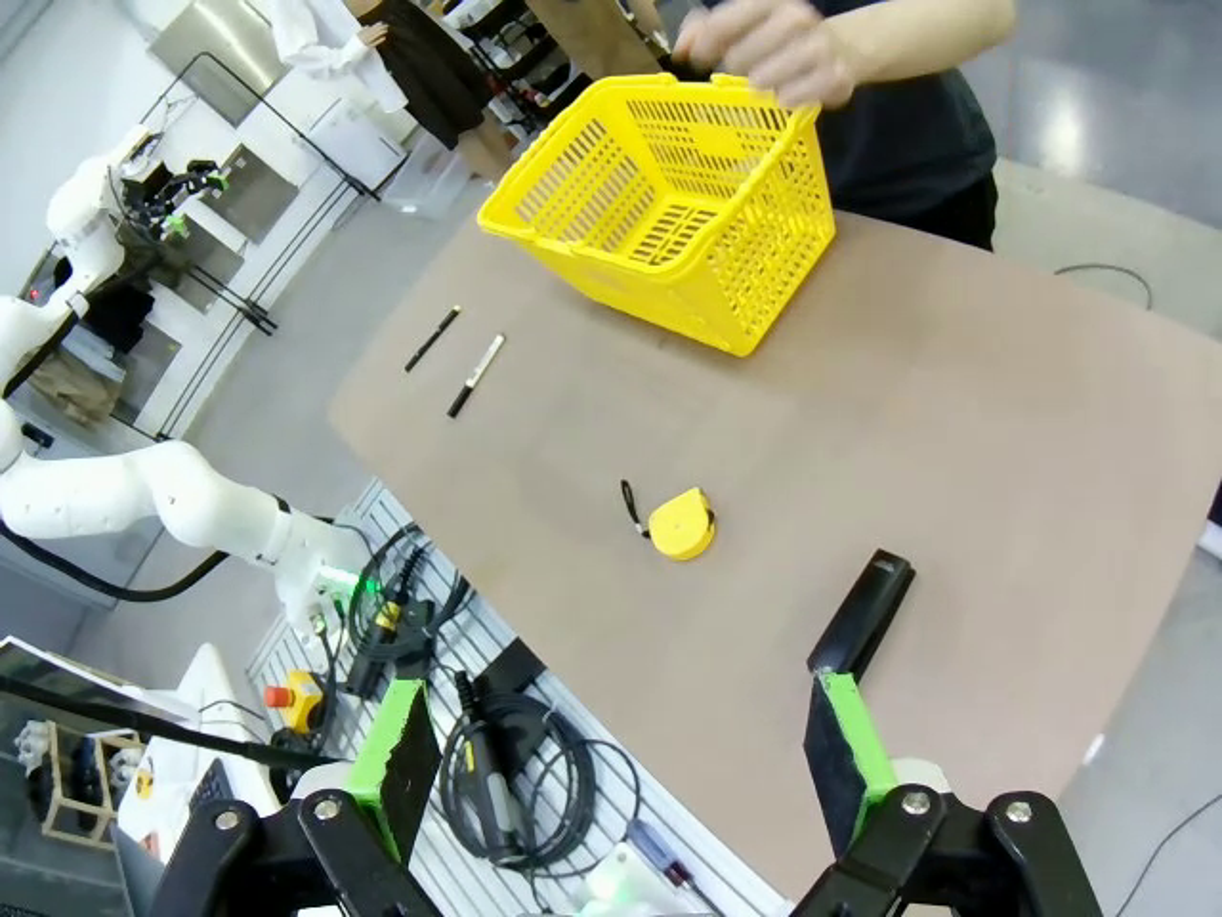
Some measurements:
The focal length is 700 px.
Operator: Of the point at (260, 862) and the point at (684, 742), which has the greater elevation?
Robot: The point at (260, 862).
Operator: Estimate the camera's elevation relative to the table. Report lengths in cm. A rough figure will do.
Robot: About 55 cm.
